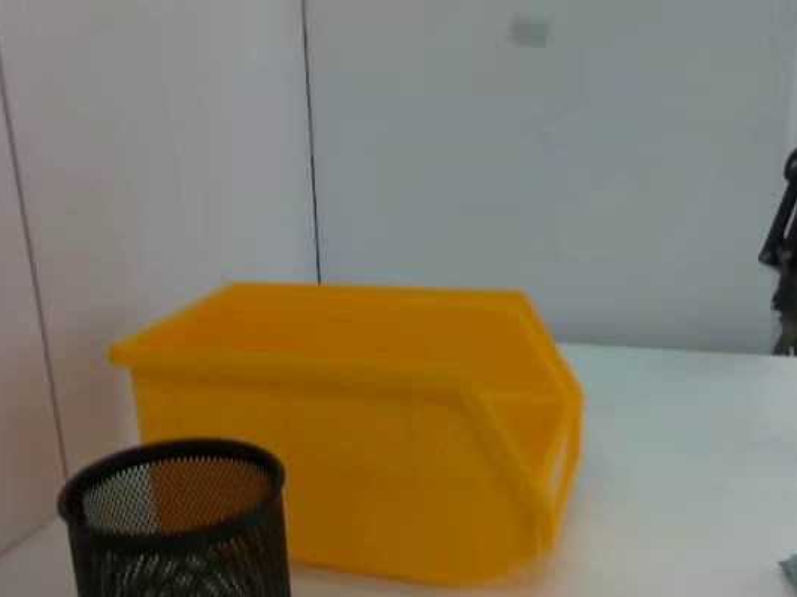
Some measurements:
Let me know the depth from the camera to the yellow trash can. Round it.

Around 16 inches

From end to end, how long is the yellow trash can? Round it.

Around 9 inches

